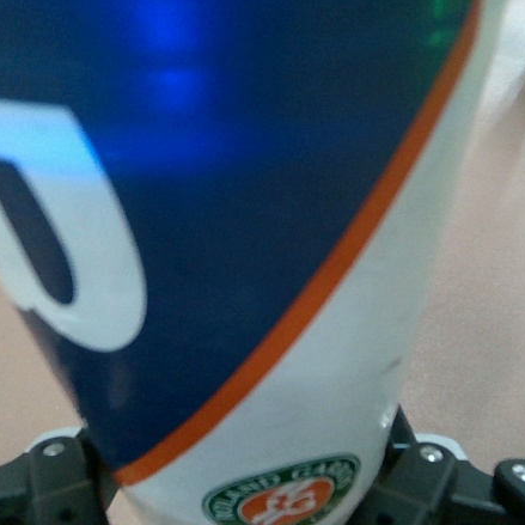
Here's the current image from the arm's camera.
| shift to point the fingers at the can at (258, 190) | right 0.3 inches, up 3.1 inches |
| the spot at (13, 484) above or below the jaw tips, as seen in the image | below |
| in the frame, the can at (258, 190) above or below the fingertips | above |
